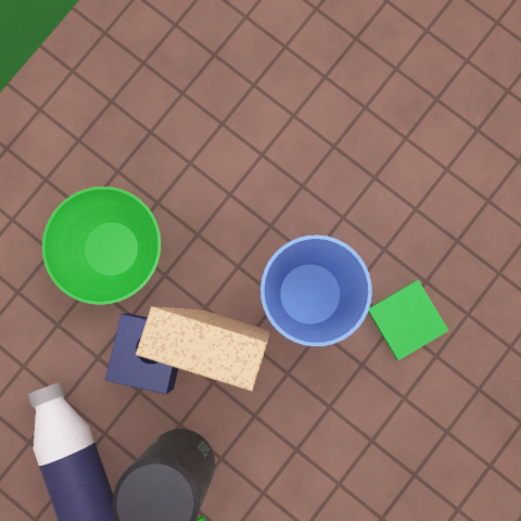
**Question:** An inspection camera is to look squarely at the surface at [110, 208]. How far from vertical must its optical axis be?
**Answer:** 47 deg.

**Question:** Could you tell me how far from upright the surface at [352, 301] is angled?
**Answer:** 9 deg.

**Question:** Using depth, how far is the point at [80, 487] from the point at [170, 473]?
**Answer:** 0.121 meters.

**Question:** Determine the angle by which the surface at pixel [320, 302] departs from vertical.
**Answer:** 90 deg.

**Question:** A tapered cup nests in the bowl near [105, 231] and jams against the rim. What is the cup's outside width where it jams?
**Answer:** 0.104 meters.

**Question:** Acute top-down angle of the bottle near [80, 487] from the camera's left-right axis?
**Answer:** 69 deg.

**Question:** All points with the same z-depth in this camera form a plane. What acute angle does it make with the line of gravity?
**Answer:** 85 deg.

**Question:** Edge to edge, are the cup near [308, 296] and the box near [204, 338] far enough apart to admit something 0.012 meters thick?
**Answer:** No.

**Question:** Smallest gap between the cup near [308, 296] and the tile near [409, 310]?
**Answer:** 0.024 meters.

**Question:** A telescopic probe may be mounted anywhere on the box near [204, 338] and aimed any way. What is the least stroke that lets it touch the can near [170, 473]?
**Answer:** 0.083 meters.

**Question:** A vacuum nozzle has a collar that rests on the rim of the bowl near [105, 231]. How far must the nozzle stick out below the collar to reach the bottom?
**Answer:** 0.032 meters.

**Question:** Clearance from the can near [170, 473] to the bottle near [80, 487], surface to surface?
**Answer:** 0.030 meters.

